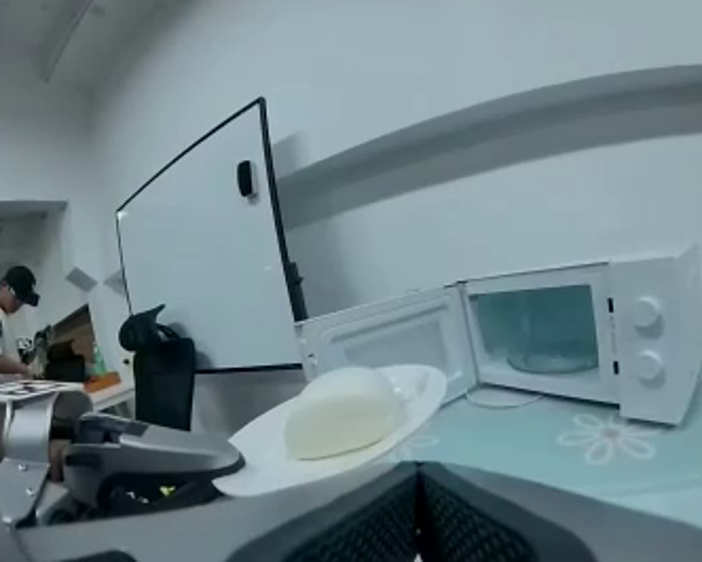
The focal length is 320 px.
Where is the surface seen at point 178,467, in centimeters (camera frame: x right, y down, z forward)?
(-10.6, 10.8, 16.7)

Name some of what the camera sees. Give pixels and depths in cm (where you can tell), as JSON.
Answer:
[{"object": "dish", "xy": [267, 451], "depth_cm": 20.5}, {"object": "person", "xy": [3, 322]}]

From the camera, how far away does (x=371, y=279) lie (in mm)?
1214

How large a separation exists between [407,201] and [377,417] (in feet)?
3.349

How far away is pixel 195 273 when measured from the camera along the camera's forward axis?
128.6 centimetres

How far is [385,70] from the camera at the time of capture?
0.955 m

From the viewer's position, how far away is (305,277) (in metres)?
1.365

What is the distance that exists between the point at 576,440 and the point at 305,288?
1.143 m

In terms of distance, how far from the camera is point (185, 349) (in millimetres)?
1252

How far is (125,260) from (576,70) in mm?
2158

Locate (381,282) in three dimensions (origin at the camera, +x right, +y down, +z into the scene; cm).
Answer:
(11.3, 0.4, 119.2)

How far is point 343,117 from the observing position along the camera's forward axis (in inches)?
41.21

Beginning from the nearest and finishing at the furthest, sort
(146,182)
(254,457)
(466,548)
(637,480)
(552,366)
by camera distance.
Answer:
1. (466,548)
2. (254,457)
3. (637,480)
4. (552,366)
5. (146,182)

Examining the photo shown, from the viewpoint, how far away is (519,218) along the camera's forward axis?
36.71 inches

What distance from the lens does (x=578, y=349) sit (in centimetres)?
59.1

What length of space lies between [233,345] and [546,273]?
108.4 cm

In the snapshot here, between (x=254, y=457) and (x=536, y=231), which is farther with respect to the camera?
(x=536, y=231)

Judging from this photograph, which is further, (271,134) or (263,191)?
(271,134)
